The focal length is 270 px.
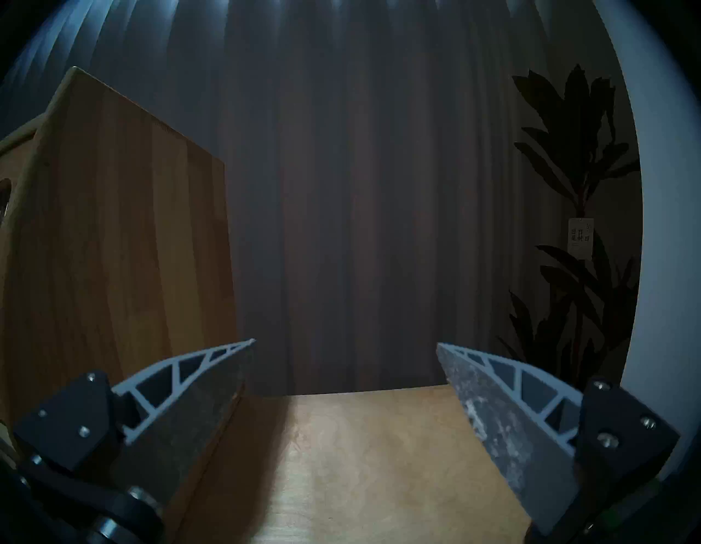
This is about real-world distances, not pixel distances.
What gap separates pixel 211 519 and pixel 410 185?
973 mm

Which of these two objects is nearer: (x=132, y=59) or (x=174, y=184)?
(x=174, y=184)

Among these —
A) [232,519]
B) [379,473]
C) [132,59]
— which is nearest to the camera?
[232,519]

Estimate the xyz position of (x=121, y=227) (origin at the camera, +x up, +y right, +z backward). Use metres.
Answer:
(0.032, -0.175, -0.184)

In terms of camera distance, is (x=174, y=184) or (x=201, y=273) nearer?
(x=174, y=184)

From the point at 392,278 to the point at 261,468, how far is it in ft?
2.454

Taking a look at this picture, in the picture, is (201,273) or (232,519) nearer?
(232,519)

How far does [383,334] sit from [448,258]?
0.369m

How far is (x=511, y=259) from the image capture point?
98.2 centimetres

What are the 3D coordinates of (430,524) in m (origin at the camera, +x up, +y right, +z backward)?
(-0.244, 0.080, -0.210)

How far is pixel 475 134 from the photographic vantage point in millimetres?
927

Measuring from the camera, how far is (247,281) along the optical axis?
94.3 cm

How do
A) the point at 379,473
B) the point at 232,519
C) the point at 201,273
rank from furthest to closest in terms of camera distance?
the point at 201,273, the point at 379,473, the point at 232,519

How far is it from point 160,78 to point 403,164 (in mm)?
989

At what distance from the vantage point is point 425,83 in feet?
2.943

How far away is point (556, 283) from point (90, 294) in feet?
3.169

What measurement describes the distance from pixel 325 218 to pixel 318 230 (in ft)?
0.166

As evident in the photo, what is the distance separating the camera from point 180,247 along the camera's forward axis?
0.279m

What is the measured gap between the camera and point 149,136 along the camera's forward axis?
0.710ft

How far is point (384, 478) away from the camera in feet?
0.899

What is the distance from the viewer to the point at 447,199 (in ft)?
3.088

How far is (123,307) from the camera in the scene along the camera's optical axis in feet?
0.604

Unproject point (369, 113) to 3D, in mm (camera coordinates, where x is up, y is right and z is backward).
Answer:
(550, 82, -902)
